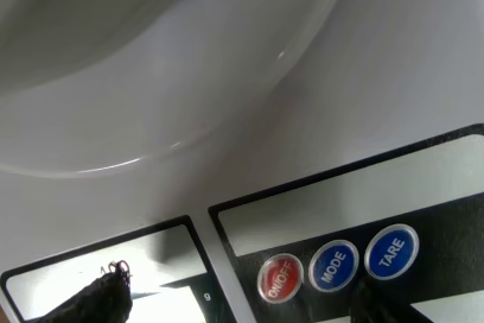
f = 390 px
Q: Estimate the vertical offset, in the gripper's own frame, from the end-effector axis to the scale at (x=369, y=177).
[A] 1.2 inches down
[B] 1.2 inches up
A: B
Q: In this picture, how far from the camera is the scale?
[A] 14.2 inches
[B] 3.5 inches
[C] 28.5 inches
[D] 7.0 inches
A: B
Q: hmm, the scale... left of my hand or right?
[A] left
[B] right
A: B
